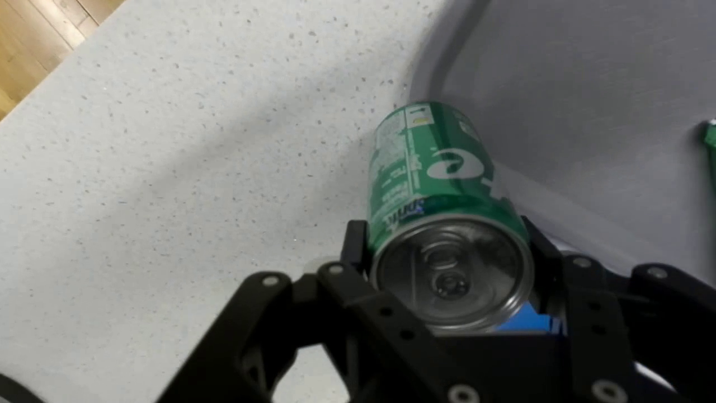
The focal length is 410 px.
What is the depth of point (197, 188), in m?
0.288
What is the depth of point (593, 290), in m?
0.100
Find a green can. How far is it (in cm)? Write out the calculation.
Pixel: (448, 242)
Edges: (369, 219), (517, 214)
Span in the image = √((517 - 369)² + (219 - 214)²) = 148 px
Physical span ≈ 5.2 cm
Depth = focal length · physical span / span in the image = 410 · 5.2 / 148 = 14.4 cm
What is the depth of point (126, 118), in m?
0.269
